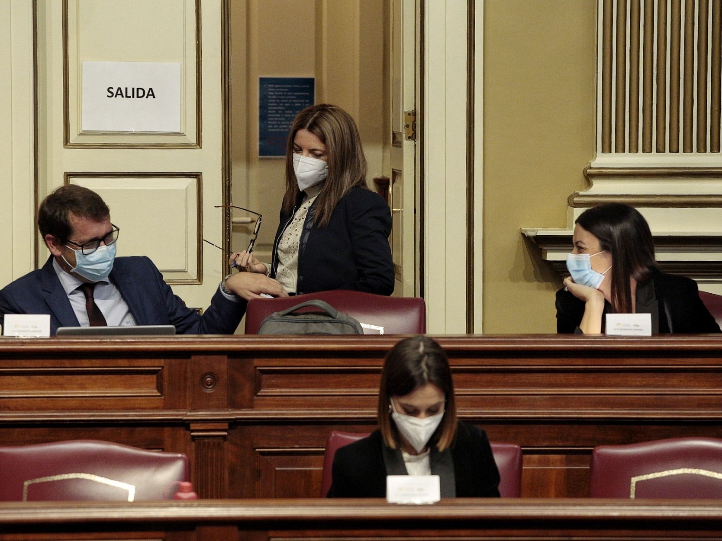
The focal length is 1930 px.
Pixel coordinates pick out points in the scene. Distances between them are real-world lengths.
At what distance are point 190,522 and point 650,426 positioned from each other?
2.47 metres

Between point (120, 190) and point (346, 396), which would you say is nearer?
point (346, 396)

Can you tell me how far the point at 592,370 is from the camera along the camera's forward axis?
5.49 metres

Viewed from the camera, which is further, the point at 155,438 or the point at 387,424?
the point at 155,438

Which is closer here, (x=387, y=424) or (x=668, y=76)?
(x=387, y=424)

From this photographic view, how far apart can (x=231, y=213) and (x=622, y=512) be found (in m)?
7.34

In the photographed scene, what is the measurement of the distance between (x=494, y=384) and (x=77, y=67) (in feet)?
15.7

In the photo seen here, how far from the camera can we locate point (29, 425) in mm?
5282

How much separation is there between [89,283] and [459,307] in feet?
11.3

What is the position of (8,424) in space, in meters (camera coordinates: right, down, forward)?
(-0.97, 0.42, 5.29)

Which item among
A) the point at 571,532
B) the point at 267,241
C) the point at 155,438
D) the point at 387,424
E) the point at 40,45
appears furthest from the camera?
the point at 267,241

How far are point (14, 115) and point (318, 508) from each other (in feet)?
21.3

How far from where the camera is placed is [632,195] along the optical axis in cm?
953

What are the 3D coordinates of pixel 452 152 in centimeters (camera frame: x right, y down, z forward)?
(46, -59, 963)

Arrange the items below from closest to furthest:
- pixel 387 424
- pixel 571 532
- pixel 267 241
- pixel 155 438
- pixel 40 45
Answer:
1. pixel 571 532
2. pixel 387 424
3. pixel 155 438
4. pixel 40 45
5. pixel 267 241

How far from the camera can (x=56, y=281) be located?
252 inches

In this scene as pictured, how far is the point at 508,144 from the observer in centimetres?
963

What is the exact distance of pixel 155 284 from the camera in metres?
6.77

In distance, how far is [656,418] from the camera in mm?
5378

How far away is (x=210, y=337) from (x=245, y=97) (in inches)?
310

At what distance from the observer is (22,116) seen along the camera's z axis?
30.9 ft

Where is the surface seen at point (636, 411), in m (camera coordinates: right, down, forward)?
(0.77, 0.39, 5.42)

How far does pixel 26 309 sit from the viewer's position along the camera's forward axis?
627 centimetres
